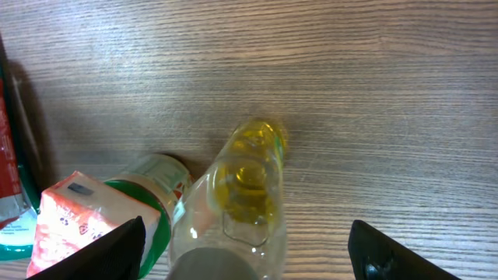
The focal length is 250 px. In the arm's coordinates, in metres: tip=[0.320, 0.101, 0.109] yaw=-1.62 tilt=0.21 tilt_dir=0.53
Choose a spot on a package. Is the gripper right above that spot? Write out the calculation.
Package: at (85, 208)
Spot straight below the gripper: (264, 144)
Offset right in the picture ~ -0.078 m
Offset up in the picture ~ -0.004 m
Picture right, in the arm's axes = (cos(yaw), sin(yaw)) = (cos(-1.62), sin(-1.62)) = (-0.049, -0.999)
Picture up, in the arm's axes = (-sin(yaw), cos(yaw)) = (0.999, -0.049)
Move = offset right * picture right + offset up * picture up = -0.078 * (-0.049, -0.999) + (-0.004) * (0.999, -0.049) = (0.000, 0.078) m
New position = tip + move = (0.320, 0.101) + (0.000, 0.078) = (0.320, 0.179) m
Distance to move = sqrt(0.000**2 + 0.078**2) = 0.078 m
Lined up (within 0.02 m)? 0.078 >= 0.02, so no
